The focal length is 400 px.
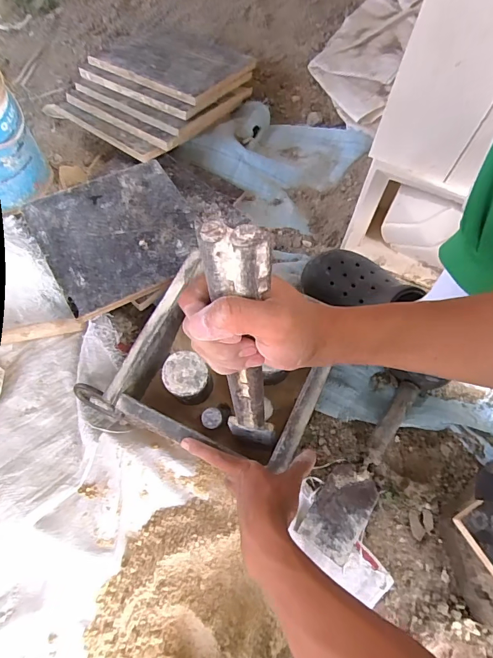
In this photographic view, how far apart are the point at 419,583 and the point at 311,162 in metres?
0.714

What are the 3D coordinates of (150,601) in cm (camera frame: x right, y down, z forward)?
(-11.6, 32.7, 47.9)

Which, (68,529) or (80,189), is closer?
(68,529)

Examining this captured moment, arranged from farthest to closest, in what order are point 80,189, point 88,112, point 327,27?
1. point 327,27
2. point 88,112
3. point 80,189

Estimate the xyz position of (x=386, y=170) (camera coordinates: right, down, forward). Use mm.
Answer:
(182, -207, 523)

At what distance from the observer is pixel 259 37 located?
3.140ft

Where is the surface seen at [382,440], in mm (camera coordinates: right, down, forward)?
(191, 158, 563)

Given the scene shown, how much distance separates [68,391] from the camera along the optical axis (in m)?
0.603

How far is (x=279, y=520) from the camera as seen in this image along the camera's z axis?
1.157 ft

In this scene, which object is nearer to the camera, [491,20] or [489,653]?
[491,20]

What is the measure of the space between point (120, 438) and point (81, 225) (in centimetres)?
33.7

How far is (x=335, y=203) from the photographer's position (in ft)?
2.459

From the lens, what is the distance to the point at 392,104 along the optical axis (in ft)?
1.479

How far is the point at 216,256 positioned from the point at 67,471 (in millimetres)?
481

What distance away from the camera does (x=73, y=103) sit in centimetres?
74.9

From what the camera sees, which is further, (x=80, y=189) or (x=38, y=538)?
(x=80, y=189)

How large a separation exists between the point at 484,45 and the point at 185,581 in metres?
0.660

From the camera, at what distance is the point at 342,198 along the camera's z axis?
0.751 m

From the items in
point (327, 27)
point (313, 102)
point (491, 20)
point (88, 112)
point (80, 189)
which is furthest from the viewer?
point (327, 27)

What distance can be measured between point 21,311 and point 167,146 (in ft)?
1.249

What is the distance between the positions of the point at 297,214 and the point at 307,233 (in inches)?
1.79

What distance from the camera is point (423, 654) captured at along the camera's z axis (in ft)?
0.739

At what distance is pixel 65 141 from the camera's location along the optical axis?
0.811 meters
